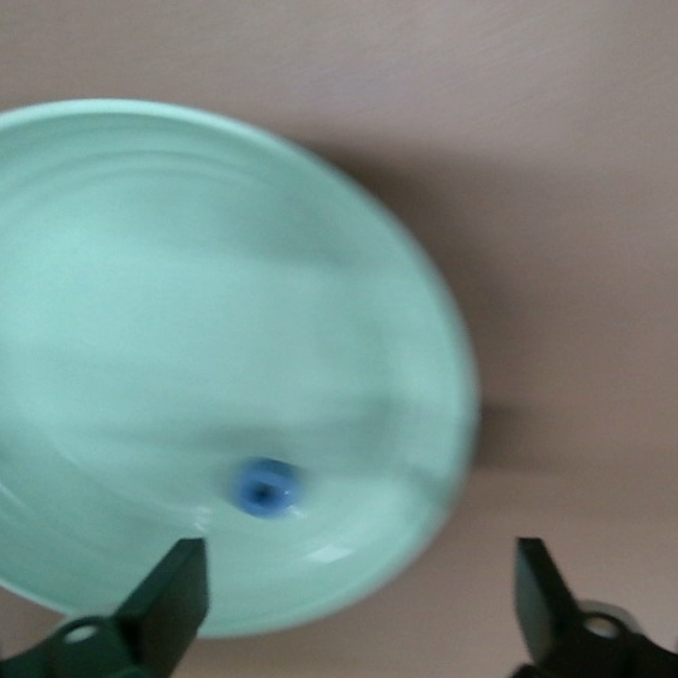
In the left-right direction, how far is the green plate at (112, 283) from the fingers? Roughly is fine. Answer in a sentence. I'd say 3 inches to the left.
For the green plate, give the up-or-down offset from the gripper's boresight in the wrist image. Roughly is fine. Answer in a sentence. The green plate is 3 inches up.
